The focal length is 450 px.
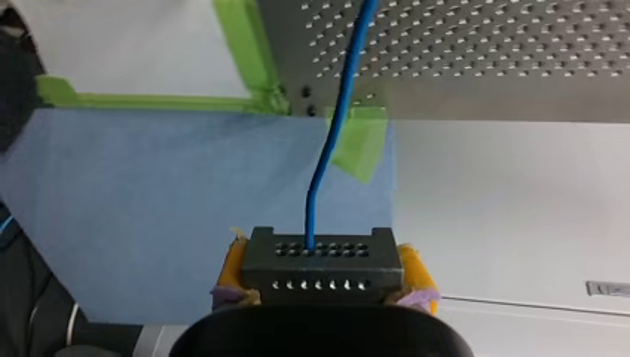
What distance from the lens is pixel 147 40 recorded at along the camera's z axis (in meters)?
0.48

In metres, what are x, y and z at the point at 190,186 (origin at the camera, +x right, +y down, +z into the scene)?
(-0.198, -0.007, 0.705)

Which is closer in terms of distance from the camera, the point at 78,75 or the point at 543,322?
the point at 78,75

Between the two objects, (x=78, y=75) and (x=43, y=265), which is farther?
(x=43, y=265)

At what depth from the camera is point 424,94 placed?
47.5 cm

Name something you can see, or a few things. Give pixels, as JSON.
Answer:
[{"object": "black connector", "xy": [320, 258]}, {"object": "blue cable", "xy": [335, 127]}]

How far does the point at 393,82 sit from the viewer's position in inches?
18.44

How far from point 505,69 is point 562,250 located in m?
0.56

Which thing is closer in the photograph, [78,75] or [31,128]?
[78,75]

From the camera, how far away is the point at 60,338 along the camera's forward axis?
901mm

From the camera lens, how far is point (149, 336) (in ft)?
3.62

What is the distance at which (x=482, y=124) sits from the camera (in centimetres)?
100.9

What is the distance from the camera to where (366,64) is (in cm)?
46.1

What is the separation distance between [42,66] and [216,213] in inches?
12.39

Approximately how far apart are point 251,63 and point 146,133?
247 mm

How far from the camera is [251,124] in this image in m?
0.62

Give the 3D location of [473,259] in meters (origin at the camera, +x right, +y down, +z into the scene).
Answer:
(0.307, 0.134, 0.882)

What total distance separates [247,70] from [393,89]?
0.525 ft
